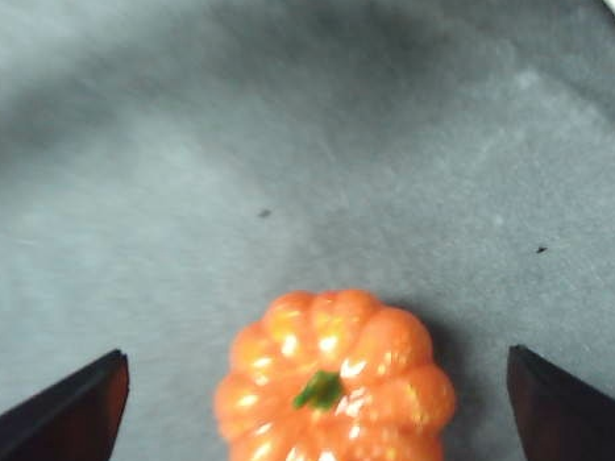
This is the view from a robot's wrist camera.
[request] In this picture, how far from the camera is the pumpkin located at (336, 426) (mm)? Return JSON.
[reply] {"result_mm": 194}
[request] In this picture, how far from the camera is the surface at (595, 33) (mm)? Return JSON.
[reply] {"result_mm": 274}
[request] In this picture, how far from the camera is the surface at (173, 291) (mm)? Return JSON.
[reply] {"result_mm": 270}
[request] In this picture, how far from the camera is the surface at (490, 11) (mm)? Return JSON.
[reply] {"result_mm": 288}
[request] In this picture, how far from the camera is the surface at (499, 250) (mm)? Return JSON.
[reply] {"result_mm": 251}
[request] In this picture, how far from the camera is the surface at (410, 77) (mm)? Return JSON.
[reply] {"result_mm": 284}
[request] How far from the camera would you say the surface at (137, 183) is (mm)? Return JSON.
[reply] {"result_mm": 290}
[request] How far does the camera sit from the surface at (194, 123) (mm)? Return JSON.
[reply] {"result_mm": 296}
